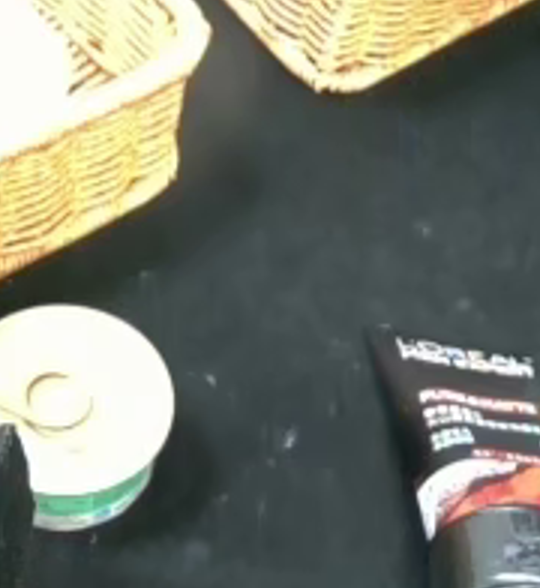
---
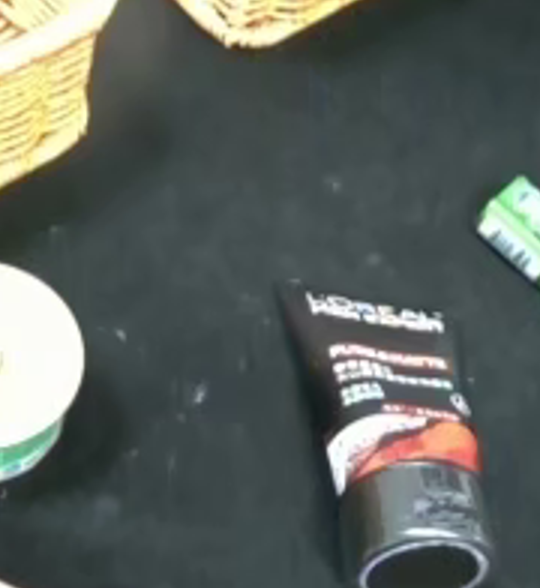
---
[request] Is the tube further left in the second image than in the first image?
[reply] Yes.
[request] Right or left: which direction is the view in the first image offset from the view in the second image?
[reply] Left.
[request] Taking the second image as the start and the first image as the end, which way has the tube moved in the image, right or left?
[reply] Right.
